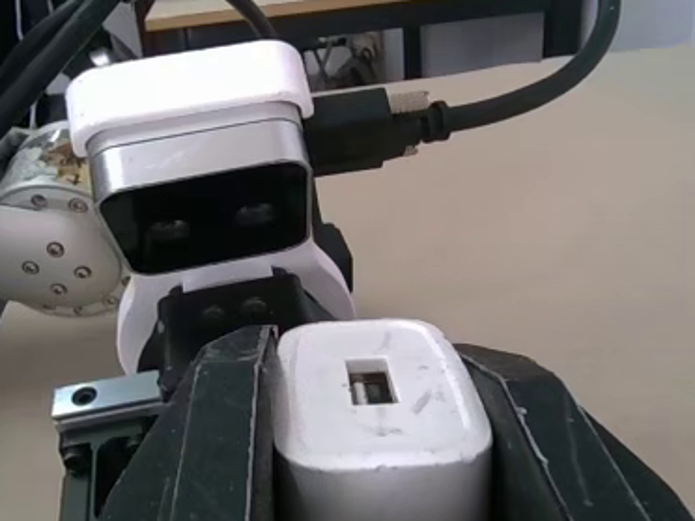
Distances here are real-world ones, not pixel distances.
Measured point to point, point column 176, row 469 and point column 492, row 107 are 13.8 cm apart.
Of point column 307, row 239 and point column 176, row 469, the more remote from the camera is point column 307, row 239.
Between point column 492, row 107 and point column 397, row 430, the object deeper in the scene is point column 492, row 107.
